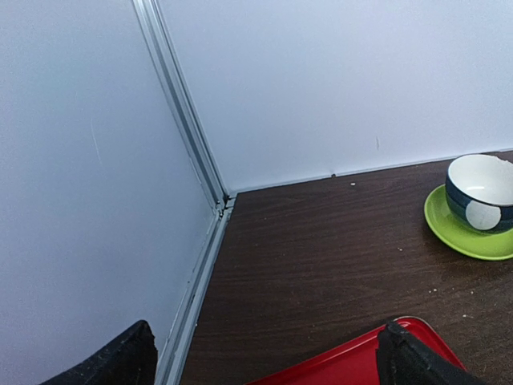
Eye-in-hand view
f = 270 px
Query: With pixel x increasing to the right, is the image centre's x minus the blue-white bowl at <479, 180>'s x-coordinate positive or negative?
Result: negative
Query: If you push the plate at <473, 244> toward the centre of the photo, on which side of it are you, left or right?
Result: right
